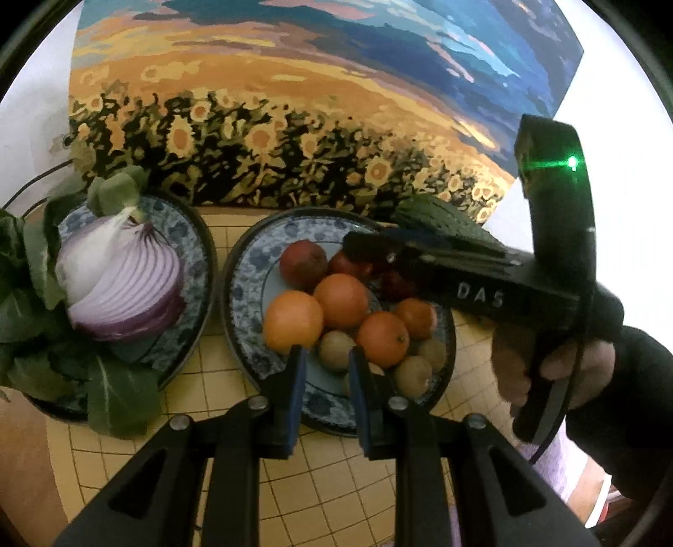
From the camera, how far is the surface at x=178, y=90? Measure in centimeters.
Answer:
11.5 centimeters
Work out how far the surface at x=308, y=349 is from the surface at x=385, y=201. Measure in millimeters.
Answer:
183 millimeters
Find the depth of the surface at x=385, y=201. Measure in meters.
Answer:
0.252 meters
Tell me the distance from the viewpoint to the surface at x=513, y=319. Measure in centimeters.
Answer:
8.4 centimeters
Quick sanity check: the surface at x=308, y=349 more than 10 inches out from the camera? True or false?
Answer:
false
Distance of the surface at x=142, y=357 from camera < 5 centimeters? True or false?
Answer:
false
